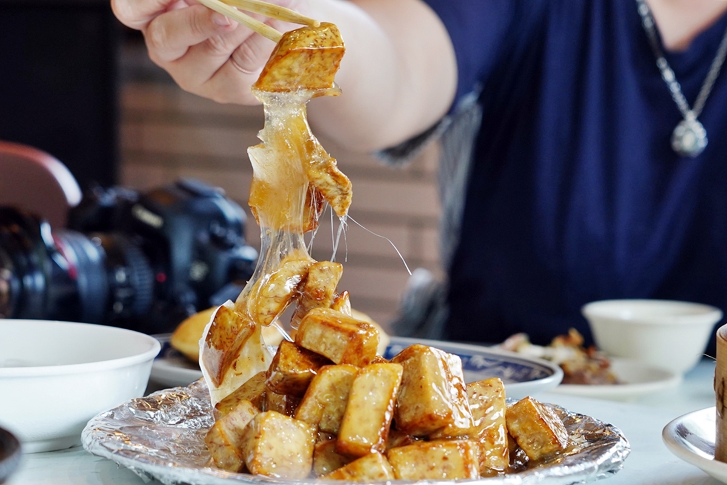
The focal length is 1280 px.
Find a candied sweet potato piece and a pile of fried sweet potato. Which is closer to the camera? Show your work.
Candied sweet potato piece: pixel (231, 353), depth ≈ 59.9 cm
Pile of fried sweet potato: pixel (374, 413), depth ≈ 52.6 cm
Compare the depths: 52.6 < 59.9
Closer: pile of fried sweet potato
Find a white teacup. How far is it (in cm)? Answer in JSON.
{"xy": [653, 330], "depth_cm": 83.4}
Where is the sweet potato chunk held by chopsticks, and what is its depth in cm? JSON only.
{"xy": [303, 60], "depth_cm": 57.9}
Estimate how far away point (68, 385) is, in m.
0.56
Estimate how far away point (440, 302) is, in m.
1.14
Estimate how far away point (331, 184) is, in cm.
60.3
